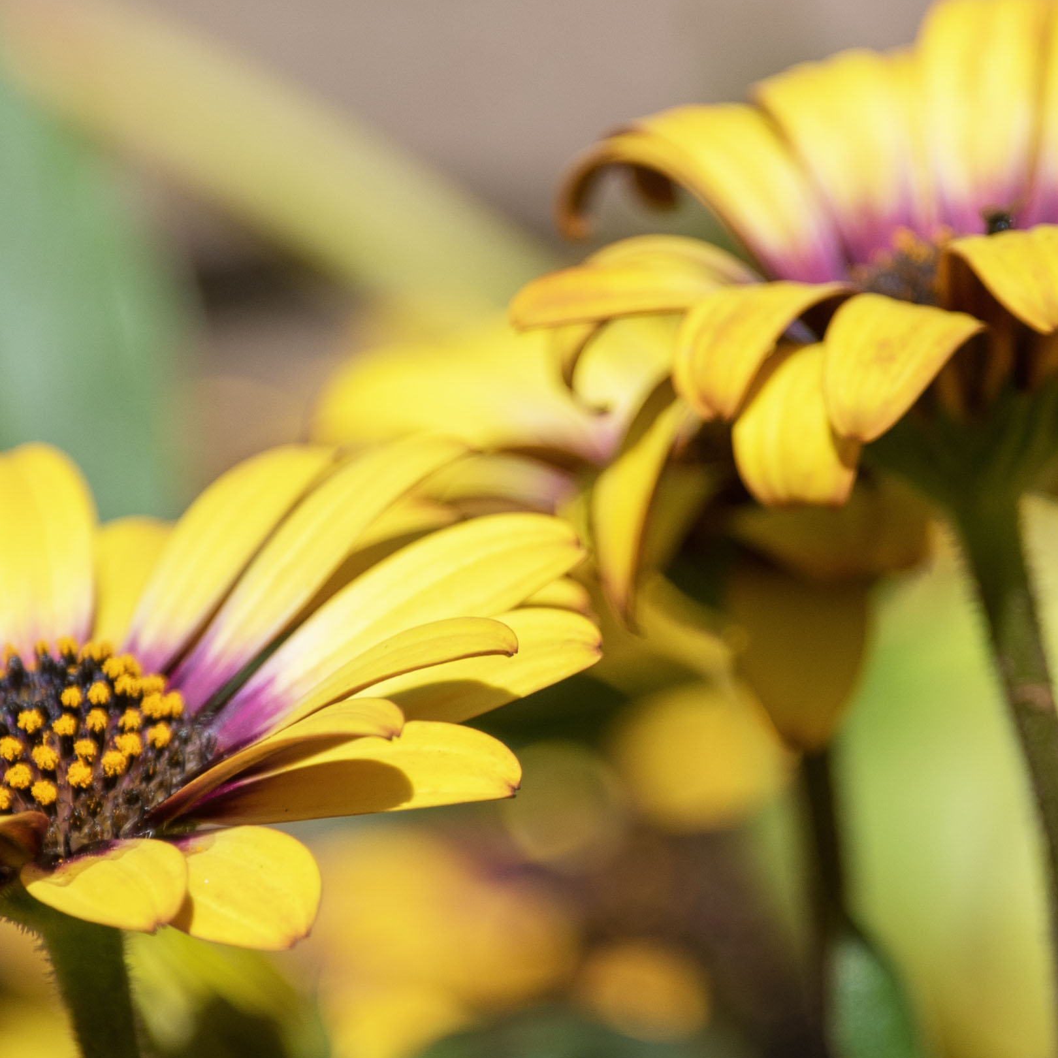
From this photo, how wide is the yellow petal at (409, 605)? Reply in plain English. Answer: 0.6 cm, roughly.
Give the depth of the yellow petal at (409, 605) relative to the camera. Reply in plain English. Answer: The yellow petal at (409, 605) sits about 16.6 cm away.
